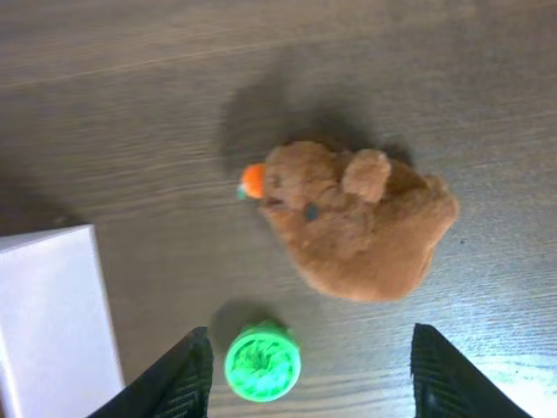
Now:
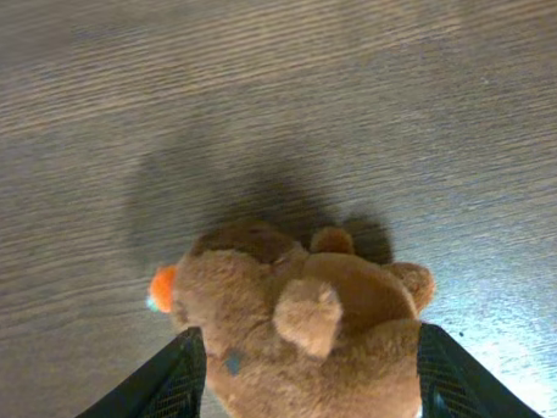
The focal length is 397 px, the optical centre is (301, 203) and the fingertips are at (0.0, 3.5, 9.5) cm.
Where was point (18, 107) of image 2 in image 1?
[152, 48]
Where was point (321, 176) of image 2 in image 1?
[367, 113]
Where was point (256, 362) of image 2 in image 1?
[327, 212]
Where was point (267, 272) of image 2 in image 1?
[336, 157]
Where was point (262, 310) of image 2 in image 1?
[333, 178]
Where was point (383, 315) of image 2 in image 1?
[411, 186]
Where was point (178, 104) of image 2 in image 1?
[267, 53]
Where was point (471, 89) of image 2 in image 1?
[479, 58]
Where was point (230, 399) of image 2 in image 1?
[304, 245]
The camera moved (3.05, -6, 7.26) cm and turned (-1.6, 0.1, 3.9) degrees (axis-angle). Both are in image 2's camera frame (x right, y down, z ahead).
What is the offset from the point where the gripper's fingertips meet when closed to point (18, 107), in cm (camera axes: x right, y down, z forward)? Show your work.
In image 1: (152, 48)
Lens distortion: small
Without the rotation = (152, 48) rotated by (1.6, -0.1, -3.9) degrees = (139, 46)
Disparity in x = 139 - 18 = 121 px
Pixels from centre = 139 - 301 = -162 px
Depth = (focal length * move right - pixels from centre * move ahead) / disparity = (397 * 3.05 - (-162) * 7.26) / 121 = (1210.85 - (-1176.12)) / 121 = 2386.97 / 121 = 19.7 cm
Right of the camera ≈ -14.2 cm
Down from the camera ≈ -4.8 cm
Offset = (right, down, depth) - fingertips = (-14.2, -4.8, 19.7) - (0.0, 3.5, 9.5) = (-14.2, -8.3, 10.2) cm
Is that point where the fingertips would close? no
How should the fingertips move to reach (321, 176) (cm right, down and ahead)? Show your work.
In image 1: (367, 113)
Lens distortion: small
Without the rotation = (367, 113) rotated by (1.6, -0.1, -3.9) degrees = (360, 97)
Disparity in y = 97 - 176 = -79 px
Pixels from centre = 97 - 203 = -106 px
Depth = (focal length * move down - pixels from centre * move ahead) / disparity = (397 * (-6) - (-106) * 7.26) / (-79) = (-2382 - (-769.56)) / (-79) = -1612.44 / (-79) = 20.4 cm
Right of the camera = (x - centre x) * depth / focal length = (321 - 301) * 20.4 / 397 = 1.0 cm
Down from the camera = (y - centre y) * depth / focal length = (176 - 203) * 20.4 / 397 = -1.4 cm
Offset = (right, down, depth) - fingertips = (1.0, -1.4, 20.4) - (0.0, 3.5, 9.5) = (1.0, -4.9, 10.9) cm
Is that point where the fingertips would close? no
